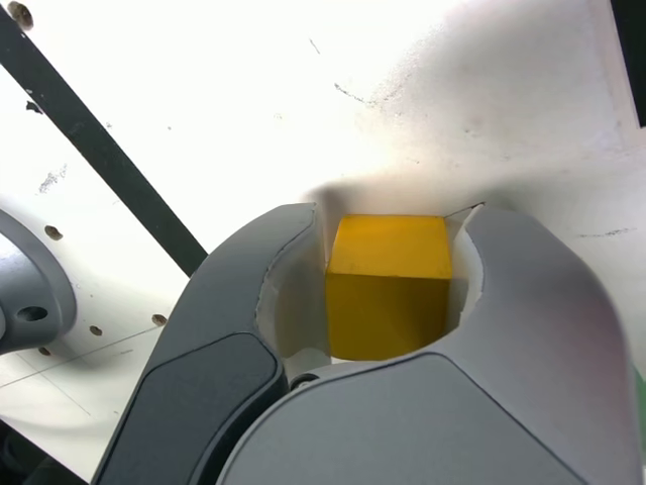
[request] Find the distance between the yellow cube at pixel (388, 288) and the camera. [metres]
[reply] Maybe 0.119 m.
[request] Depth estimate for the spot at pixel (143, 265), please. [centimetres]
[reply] Roughly 20.0 cm.
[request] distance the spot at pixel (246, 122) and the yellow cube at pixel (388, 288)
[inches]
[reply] Around 3.2 in.
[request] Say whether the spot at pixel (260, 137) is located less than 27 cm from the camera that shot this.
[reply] Yep
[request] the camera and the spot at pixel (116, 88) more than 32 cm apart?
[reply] Nope
